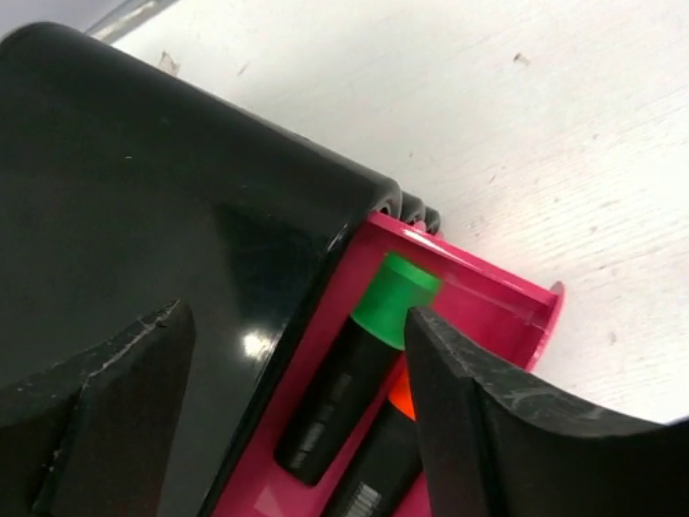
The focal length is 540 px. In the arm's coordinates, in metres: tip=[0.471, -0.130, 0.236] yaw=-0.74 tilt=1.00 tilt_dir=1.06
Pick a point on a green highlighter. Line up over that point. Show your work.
Green highlighter: pixel (361, 358)
Spot straight below the gripper: (366, 312)
Gap right in the picture ≈ -0.003 m
Gap up in the picture ≈ -0.019 m
Picture right, in the arm's axes = (cos(yaw), sin(yaw)) = (cos(-0.74), sin(-0.74)) = (0.738, -0.674)
Picture up, in the arm's axes = (-sin(yaw), cos(yaw)) = (0.674, 0.738)
Move = gap right × picture right + gap up × picture up = -0.003 × (0.738, -0.674) + (-0.019) × (0.674, 0.738) = (-0.015, -0.012) m
Goal = tip + move = (0.471, -0.130) + (-0.015, -0.012) = (0.456, -0.142) m
Distance to move = √((-0.015)² + (-0.012)²) = 0.019 m
Lined up already (within 0.02 m)? 0.019 < 0.02, so yes
